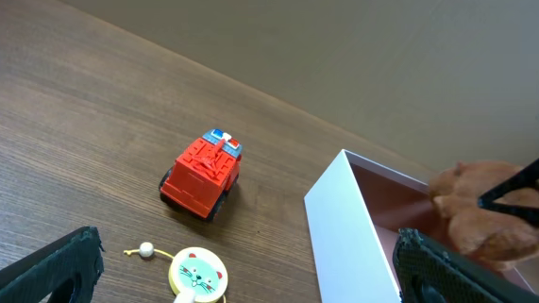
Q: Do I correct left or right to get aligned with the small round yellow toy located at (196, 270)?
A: To reach the small round yellow toy located at (196, 270), the hand has to go left.
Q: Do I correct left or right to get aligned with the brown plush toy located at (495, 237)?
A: To reach the brown plush toy located at (495, 237), the hand has to go right.
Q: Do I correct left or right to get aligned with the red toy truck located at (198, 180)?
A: To reach the red toy truck located at (198, 180), the hand has to go left.
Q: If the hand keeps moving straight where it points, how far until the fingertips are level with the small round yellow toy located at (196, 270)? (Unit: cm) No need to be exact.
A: Counting only the direction the gripper points, the small round yellow toy located at (196, 270) is ahead of the jaw tips by 11 centimeters.
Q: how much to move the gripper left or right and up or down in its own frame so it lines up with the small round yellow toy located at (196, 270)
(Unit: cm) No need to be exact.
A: The in-plane displacement from the gripper axis to the small round yellow toy located at (196, 270) amounts to 4 centimeters left and 14 centimeters down.
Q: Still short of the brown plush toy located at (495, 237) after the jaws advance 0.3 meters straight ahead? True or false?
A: false
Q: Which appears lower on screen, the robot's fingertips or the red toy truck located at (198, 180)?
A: In the picture, the robot's fingertips appear lower than the red toy truck located at (198, 180).
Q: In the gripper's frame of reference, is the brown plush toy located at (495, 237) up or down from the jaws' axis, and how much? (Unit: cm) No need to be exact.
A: The TCP, moving up or down in the end effector's frame to center on the brown plush toy located at (495, 237), needs to go 15 centimeters down.
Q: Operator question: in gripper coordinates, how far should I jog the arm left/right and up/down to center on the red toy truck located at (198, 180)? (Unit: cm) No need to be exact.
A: The sideways and vertical offset from the gripper's axis to the red toy truck located at (198, 180) is 4 centimeters left and 8 centimeters down.
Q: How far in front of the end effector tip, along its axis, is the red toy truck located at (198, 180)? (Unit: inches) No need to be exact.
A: The along-axis distance from the fingertips to the red toy truck located at (198, 180) works out to 6 inches.
